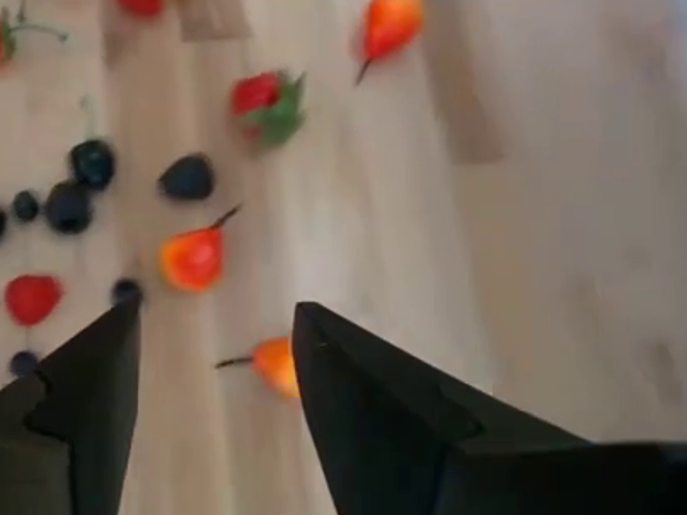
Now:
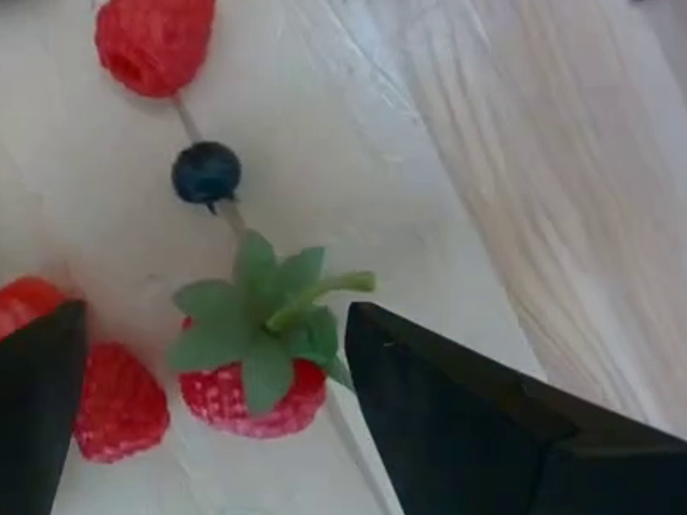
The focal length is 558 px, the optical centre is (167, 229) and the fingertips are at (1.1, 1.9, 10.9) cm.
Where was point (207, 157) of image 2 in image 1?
[27, 358]
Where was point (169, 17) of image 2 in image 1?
[39, 297]
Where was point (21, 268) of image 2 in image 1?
out of view
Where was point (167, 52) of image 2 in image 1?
[31, 309]
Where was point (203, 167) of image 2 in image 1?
[23, 362]
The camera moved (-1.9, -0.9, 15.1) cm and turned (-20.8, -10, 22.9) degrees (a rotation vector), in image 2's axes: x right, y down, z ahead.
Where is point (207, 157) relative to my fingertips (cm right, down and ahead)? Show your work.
Same point in image 1: (27, 358)
Lens distortion: small
With the camera's turn undone = (27, 358) rotated by (20.8, 10, -22.9) degrees = (147, 180)
Parallax in x = 147 - 207 = -60 px
Pixels from centre = 147 - 167 = -20 px
Depth = (focal length * move right - pixels from centre * move ahead) / parallax = (558 * (-1.9) - (-20) * 15.1) / (-60) = (-1060.2 - (-302)) / (-60) = -758.2 / (-60) = 12.6 cm
Right of the camera = (x - centre x) * depth / focal length = (207 - 167) * 12.6 / 558 = 0.9 cm
Down from the camera = (y - centre y) * depth / focal length = (157 - 229) * 12.6 / 558 = -1.6 cm
From the fingertips = (right, down, depth) - fingertips = (0.9, -1.6, 12.6) - (1.1, 1.9, 10.9) = (-0.2, -3.5, 1.7) cm
Between the fingers? no
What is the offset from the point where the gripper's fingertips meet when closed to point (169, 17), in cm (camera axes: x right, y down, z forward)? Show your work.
Same point in image 1: (39, 297)
Lens distortion: small
With the camera's turn undone = (39, 297) rotated by (20.8, 10, -22.9) degrees = (132, 122)
Parallax in y = 122 - 17 = 105 px
Pixels from centre = 122 - 229 = -107 px
Depth = (focal length * move down - pixels from centre * move ahead) / parallax = (558 * (-0.9) - (-107) * 15.1) / 105 = (-502.2 - (-1615.7)) / 105 = 1113.5 / 105 = 10.6 cm
Right of the camera = (x - centre x) * depth / focal length = (169 - 167) * 10.6 / 558 = 0.0 cm
Down from the camera = (y - centre y) * depth / focal length = (17 - 229) * 10.6 / 558 = -4.0 cm
From the fingertips = (right, down, depth) - fingertips = (0.0, -4.0, 10.6) - (1.1, 1.9, 10.9) = (-1.1, -5.9, -0.3) cm
Between the fingers? no
